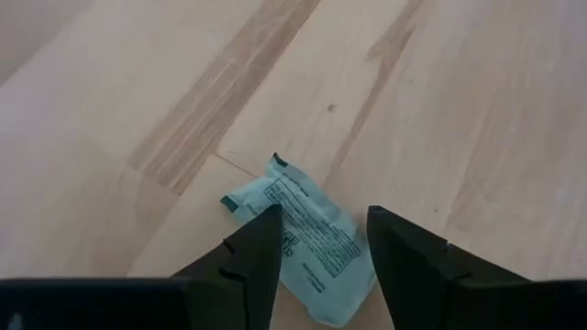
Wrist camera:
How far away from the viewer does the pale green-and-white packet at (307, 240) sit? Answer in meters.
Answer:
Around 0.104 meters.
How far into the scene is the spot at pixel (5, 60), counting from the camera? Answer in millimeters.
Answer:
It's roughly 123 millimeters from the lens.
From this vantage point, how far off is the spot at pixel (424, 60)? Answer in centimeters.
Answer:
Roughly 13.4 centimeters.
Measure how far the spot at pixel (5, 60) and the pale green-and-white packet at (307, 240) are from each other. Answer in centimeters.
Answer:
About 14.5 centimeters, straight-line.
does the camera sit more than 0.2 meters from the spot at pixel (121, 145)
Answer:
No.
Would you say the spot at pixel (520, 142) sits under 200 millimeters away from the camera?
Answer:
Yes.
